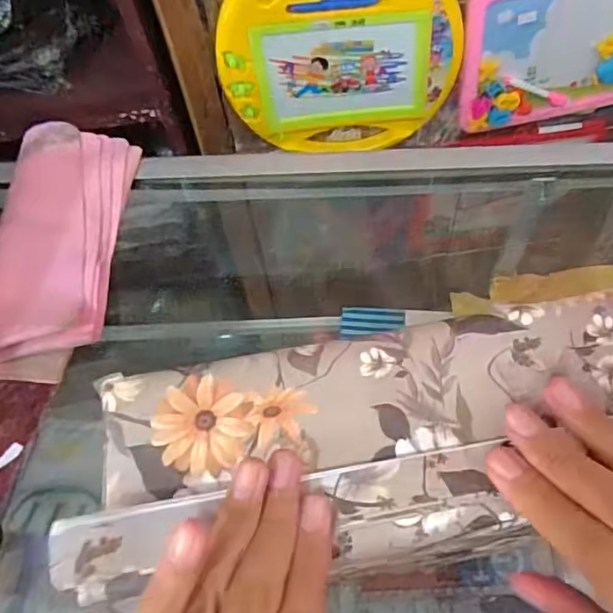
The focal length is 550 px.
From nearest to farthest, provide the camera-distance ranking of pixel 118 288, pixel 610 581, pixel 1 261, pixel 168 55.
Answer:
pixel 610 581, pixel 1 261, pixel 168 55, pixel 118 288

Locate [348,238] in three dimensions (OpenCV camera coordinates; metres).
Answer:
(0.073, -0.118, 0.949)

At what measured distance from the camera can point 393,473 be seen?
19.0 cm

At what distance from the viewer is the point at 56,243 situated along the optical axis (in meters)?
0.419

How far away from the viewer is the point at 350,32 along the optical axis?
595 millimetres

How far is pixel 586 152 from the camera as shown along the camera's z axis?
2.624ft

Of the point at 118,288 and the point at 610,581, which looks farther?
the point at 118,288

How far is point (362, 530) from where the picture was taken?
0.612 ft

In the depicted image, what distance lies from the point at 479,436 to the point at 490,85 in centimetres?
60.9

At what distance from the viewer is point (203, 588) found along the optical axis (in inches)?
6.55

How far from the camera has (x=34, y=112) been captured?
29.74 inches

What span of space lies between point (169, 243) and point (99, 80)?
0.848ft

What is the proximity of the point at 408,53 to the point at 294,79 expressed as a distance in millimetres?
137

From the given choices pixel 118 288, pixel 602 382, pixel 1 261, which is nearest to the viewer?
pixel 602 382

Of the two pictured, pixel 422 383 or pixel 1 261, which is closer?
pixel 422 383

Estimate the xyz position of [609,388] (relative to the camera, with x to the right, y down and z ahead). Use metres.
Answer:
(0.114, 0.031, 0.200)

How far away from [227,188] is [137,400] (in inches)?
27.90

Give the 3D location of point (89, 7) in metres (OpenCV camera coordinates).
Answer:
(-0.284, -0.394, 0.742)

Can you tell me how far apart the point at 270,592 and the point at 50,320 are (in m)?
0.270

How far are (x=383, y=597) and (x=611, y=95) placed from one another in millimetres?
693

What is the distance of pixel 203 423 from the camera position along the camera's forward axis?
207 mm

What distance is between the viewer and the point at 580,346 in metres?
0.208

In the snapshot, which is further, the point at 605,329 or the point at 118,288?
the point at 118,288
